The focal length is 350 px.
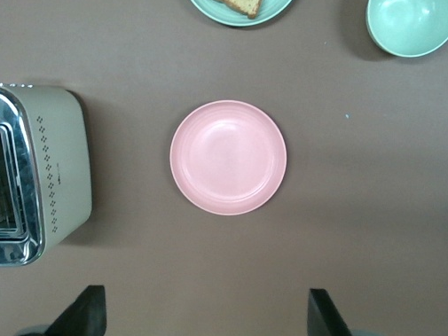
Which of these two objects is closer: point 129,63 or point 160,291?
point 129,63

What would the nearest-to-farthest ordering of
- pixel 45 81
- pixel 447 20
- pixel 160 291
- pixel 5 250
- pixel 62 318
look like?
pixel 62 318
pixel 5 250
pixel 447 20
pixel 45 81
pixel 160 291

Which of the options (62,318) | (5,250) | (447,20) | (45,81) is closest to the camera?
(62,318)

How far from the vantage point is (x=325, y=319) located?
0.122 metres

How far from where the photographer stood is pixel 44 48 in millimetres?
591

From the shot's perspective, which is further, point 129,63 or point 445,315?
point 445,315

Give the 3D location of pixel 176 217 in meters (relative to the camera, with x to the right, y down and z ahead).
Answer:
(-0.089, 0.092, 0.637)

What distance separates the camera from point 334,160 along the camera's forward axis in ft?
1.957

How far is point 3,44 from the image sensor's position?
0.594 meters

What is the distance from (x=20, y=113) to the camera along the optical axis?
0.437 metres

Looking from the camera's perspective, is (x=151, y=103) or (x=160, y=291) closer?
(x=151, y=103)

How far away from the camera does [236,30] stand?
56.7 centimetres

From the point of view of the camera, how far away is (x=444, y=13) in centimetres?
51.3

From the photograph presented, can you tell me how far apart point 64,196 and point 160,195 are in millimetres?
166

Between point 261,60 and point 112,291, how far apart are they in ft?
1.703

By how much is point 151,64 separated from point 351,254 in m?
0.492

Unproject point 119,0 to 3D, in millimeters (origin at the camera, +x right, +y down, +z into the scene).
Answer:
(-171, -274, 569)

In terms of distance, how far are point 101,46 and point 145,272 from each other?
16.47 inches

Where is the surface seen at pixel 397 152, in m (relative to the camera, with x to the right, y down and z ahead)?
(0.300, -0.026, 0.587)

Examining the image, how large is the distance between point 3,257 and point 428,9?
28.61 inches

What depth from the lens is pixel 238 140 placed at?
1.973 ft

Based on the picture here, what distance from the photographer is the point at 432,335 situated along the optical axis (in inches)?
25.45

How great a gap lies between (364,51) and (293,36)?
0.118m
